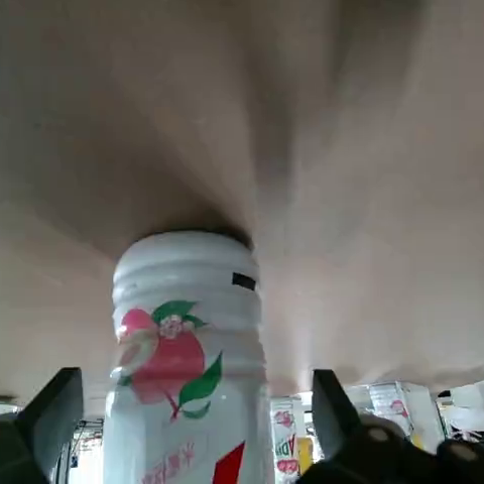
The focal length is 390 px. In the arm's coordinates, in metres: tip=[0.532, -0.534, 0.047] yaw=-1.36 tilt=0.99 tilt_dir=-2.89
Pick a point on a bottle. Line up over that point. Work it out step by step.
Bottle: at (188, 354)
Where the gripper would land: (195, 252)
Offset right in the picture: about -0.003 m
Offset up in the picture: about 0.026 m, ignoring height (the point only appears below the landing spot because of the viewpoint)
Picture right, in the arm's axes = (cos(yaw), sin(yaw)) = (cos(-1.36), sin(-1.36)) = (0.209, -0.978)
Picture up, in the arm's axes = (-sin(yaw), cos(yaw)) = (0.978, 0.209)
Move = offset right * picture right + offset up * picture up = -0.003 * (0.209, -0.978) + 0.026 * (0.978, 0.209) = (0.025, 0.008) m
Goal = tip + move = (0.532, -0.534) + (0.025, 0.008) = (0.557, -0.526) m
Distance to move = sqrt(0.025^2 + 0.008^2) = 0.026 m
Lined up to begin with (within 0.02 m)? 0.026 >= 0.02, so no
